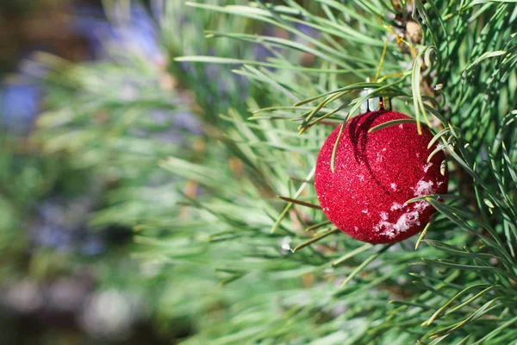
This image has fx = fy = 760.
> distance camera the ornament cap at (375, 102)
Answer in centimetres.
About 36.7 cm.
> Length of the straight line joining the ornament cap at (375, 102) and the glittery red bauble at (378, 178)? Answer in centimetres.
About 5.7 cm.
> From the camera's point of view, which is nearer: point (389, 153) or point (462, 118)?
Point (389, 153).
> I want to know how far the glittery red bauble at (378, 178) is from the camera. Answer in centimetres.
About 32.4 cm.
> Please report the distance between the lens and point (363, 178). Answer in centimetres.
About 32.6 cm.
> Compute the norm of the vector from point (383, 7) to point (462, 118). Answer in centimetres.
About 6.8 cm.
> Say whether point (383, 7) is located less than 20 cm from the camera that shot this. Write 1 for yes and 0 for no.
0
